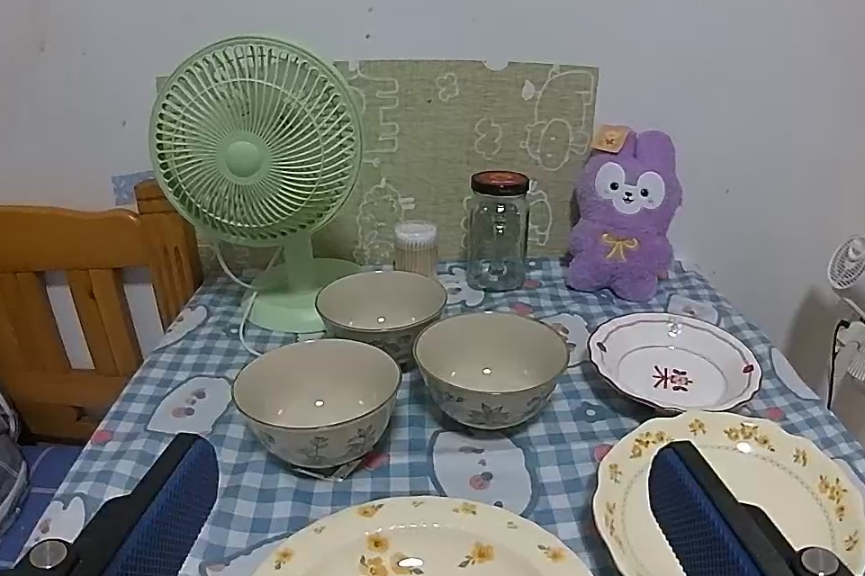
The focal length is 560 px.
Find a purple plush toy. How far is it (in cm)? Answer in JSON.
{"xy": [627, 193], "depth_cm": 65.5}
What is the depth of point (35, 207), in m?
0.699
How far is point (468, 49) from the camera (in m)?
0.663
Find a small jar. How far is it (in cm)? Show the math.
Position in the image: (497, 233)
Edges: (494, 291), (500, 171)
Apparent span = sqrt((500 - 494)^2 + (291 - 171)^2) = 120 px
True span: about 15.1 cm
Distance = focal length * true span / apparent span = 560 * 15.1 / 120 = 70.5 cm
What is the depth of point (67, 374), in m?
0.821
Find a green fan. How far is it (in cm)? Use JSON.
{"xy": [252, 123], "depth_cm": 46.9}
